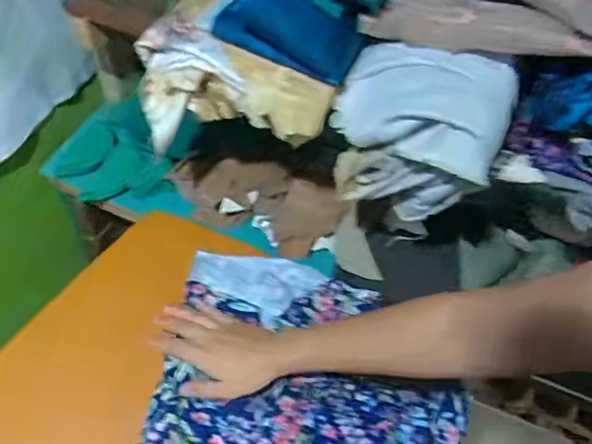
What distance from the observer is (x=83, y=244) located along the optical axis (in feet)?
3.52

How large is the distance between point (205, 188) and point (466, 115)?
1.493 feet

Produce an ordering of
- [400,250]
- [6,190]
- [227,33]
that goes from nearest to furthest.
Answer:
[227,33] → [400,250] → [6,190]

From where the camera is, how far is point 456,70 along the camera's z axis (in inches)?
22.79

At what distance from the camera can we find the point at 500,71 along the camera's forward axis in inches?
22.74

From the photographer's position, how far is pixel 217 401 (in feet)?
1.88

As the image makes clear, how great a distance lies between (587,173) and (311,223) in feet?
1.33

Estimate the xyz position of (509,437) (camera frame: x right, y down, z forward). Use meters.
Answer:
(0.498, 0.505, 1.294)

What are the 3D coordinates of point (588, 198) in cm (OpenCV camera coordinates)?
(32.2, -2.5, 60.9)

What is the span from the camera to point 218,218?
882 mm

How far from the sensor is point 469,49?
1.905ft

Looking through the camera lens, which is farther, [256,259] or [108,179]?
[108,179]

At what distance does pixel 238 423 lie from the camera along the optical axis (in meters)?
0.56

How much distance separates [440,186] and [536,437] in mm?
935

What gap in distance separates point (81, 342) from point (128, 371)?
79mm

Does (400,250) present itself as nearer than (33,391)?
No

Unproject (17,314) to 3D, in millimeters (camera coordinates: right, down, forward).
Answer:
(-518, 172, 1030)

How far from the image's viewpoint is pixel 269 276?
2.275 feet

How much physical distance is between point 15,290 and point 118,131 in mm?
353

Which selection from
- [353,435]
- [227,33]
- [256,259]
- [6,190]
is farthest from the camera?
[6,190]

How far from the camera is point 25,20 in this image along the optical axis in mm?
827

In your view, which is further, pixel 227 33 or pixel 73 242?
pixel 73 242

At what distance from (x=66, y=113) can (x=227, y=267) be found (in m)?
0.55
